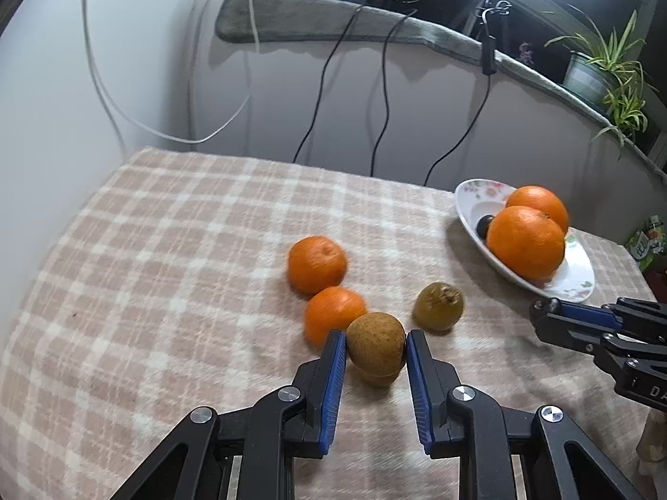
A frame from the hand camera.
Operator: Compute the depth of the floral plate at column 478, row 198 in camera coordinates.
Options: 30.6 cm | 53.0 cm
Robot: 30.6 cm
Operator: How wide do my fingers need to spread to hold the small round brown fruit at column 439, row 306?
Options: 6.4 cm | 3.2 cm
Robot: 3.2 cm
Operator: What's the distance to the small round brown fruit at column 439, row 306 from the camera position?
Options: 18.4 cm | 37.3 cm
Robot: 18.4 cm
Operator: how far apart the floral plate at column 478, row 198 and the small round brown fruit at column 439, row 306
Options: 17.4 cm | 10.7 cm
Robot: 17.4 cm
